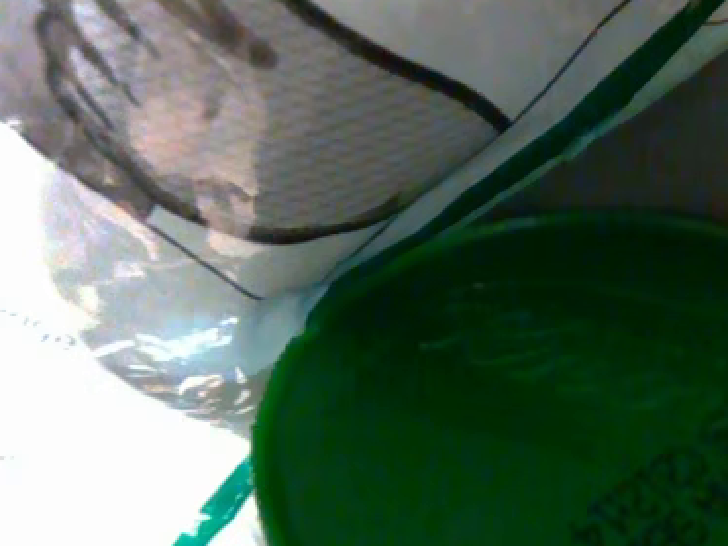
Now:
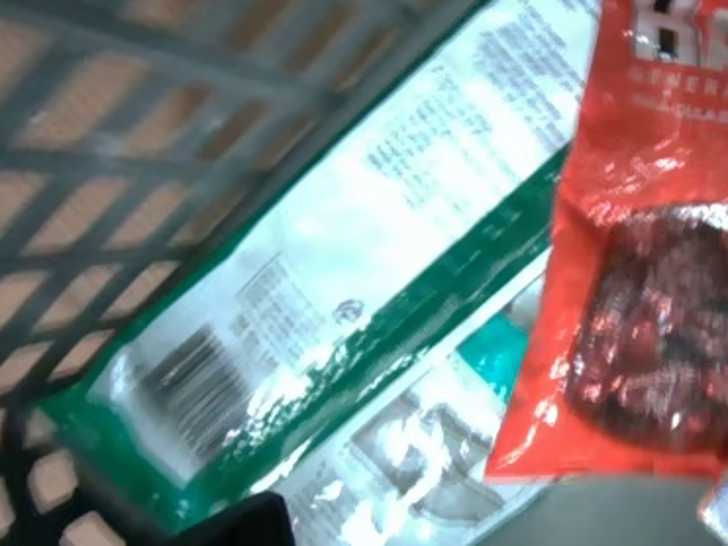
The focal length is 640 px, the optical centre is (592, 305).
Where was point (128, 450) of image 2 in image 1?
out of view
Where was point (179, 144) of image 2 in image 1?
out of view
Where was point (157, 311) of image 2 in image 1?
out of view
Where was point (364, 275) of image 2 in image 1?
out of view
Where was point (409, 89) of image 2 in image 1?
out of view
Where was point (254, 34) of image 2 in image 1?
out of view
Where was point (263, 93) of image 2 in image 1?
out of view
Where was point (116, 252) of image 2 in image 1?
out of view
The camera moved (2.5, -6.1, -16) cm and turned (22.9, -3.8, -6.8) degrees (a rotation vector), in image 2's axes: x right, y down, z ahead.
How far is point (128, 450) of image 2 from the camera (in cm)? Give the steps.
Same point in image 1: out of view, so can't triangulate
Estimated depth ≈ 21.6 cm
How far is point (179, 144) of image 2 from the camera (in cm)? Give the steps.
Same point in image 1: out of view, so can't triangulate
Estimated depth ≈ 16.2 cm
